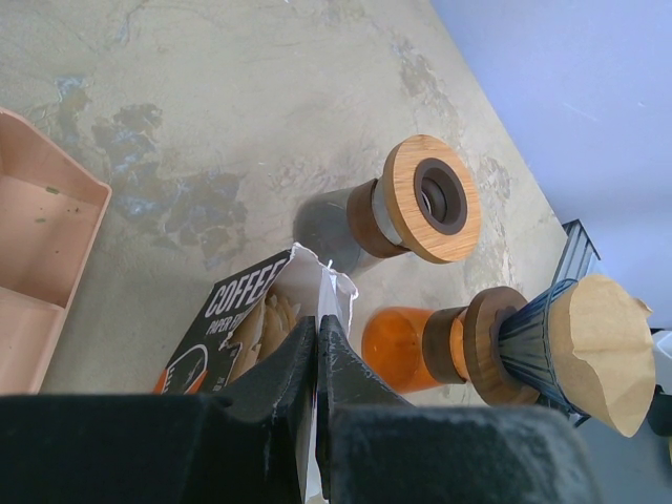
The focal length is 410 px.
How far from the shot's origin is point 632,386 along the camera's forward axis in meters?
0.260

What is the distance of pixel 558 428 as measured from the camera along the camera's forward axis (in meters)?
0.034

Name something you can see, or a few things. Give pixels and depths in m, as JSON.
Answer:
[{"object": "brown filter", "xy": [599, 348], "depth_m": 0.250}, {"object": "wooden-topped jar", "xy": [420, 205], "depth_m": 0.291}, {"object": "orange carafe", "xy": [410, 344], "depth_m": 0.372}, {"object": "black coffee filter box", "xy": [244, 316], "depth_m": 0.232}]

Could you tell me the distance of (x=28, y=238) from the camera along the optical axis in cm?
26.6

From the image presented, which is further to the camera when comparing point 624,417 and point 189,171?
point 189,171

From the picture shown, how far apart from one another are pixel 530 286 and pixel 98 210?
23.50 inches

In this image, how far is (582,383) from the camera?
24.6 cm

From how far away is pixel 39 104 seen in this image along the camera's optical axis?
0.945 ft

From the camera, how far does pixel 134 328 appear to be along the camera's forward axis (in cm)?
29.5

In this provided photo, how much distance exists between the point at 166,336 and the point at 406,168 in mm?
217

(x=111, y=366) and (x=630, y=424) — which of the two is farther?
(x=111, y=366)

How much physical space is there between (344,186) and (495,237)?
0.928 feet

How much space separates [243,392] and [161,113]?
12.85 inches

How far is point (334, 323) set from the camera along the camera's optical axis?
0.427ft

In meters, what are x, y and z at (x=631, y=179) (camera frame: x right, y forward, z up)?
(0.495, 0.689, 0.130)

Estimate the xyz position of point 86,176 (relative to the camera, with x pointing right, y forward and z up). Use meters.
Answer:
(-0.160, 0.253, 0.049)

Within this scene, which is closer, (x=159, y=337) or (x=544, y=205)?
(x=159, y=337)

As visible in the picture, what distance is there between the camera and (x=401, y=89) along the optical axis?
547 mm
